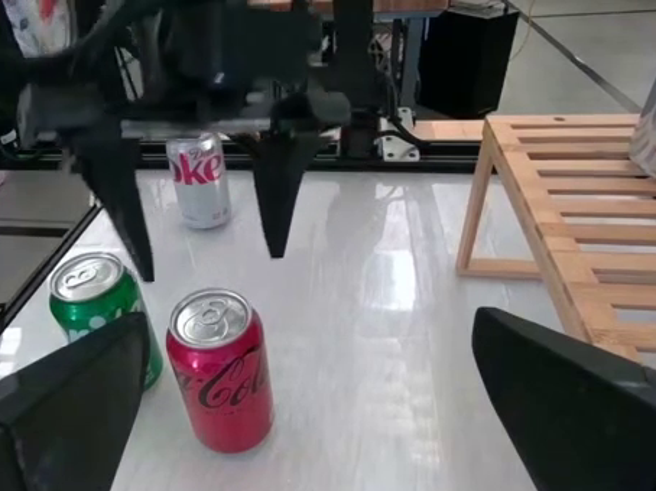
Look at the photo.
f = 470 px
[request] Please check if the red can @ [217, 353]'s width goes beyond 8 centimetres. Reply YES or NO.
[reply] NO.
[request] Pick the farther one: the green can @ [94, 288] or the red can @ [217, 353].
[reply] The green can.
